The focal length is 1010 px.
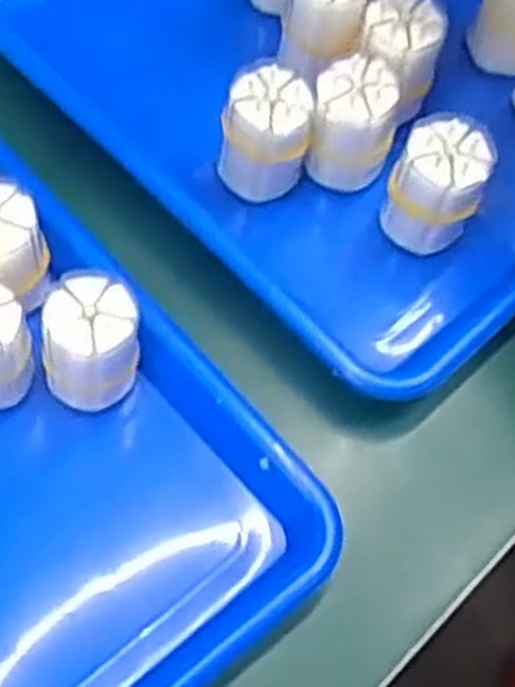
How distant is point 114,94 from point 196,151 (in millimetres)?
50

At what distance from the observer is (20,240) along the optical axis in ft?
1.39

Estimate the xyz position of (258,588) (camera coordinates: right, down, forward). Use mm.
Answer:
(1, 103, 417)

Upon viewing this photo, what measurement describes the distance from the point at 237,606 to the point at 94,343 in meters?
0.12

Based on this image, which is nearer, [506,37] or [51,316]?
[51,316]

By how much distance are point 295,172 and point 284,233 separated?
0.03 metres

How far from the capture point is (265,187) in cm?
50.4

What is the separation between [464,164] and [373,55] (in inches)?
2.81

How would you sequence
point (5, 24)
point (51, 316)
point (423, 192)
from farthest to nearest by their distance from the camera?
point (5, 24), point (423, 192), point (51, 316)

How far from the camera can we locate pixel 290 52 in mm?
523

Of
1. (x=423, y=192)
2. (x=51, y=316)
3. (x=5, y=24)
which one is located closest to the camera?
(x=51, y=316)

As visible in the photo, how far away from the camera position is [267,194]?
1.665ft

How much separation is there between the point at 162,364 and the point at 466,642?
0.77 meters

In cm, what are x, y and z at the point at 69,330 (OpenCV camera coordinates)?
(-7.5, -0.5, 40.2)

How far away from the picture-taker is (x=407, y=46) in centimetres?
48.5

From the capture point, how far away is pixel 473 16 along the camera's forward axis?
562 millimetres

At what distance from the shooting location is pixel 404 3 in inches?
19.39

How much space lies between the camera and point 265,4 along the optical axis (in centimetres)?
55.3

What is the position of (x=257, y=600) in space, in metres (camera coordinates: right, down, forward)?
(0.000, 0.107, 0.414)

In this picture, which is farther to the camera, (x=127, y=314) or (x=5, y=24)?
(x=5, y=24)

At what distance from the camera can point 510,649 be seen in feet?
3.65

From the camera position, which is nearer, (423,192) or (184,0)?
(423,192)
